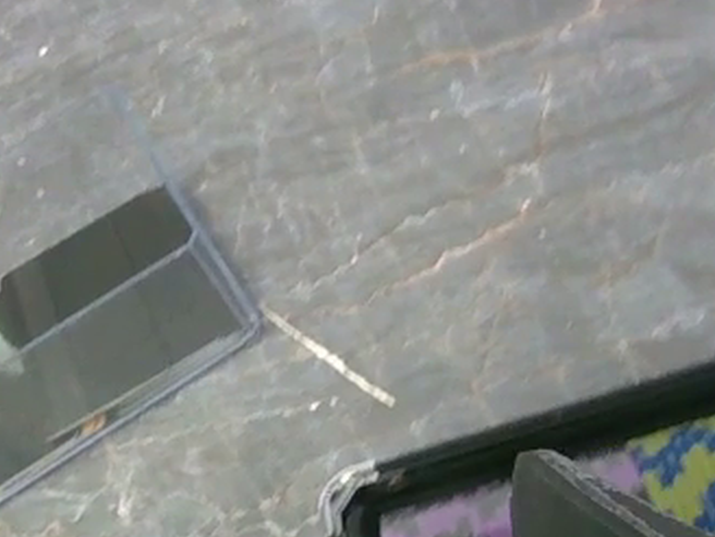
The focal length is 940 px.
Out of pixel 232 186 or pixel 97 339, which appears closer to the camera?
pixel 97 339

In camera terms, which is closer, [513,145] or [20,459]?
[20,459]

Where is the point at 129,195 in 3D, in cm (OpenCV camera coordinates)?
(-9.9, -3.2, 40.6)

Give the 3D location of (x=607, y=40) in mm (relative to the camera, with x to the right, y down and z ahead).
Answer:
(92, -85, 378)

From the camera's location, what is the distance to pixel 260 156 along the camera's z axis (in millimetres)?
396

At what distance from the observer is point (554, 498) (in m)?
0.13

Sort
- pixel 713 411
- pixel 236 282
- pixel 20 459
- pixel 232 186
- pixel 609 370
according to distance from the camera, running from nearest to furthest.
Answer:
pixel 713 411
pixel 609 370
pixel 20 459
pixel 236 282
pixel 232 186

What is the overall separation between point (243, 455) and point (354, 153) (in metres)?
0.13

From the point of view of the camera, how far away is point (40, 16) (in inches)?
19.62

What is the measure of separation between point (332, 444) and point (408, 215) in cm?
9.4

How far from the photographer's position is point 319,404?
0.32 meters

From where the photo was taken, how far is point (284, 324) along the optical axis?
0.35 m

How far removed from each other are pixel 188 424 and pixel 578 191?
6.31 inches

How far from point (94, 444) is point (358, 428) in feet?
0.34

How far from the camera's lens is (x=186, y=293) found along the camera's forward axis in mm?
350

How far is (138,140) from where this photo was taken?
0.42 meters

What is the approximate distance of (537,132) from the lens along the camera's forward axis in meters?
0.36
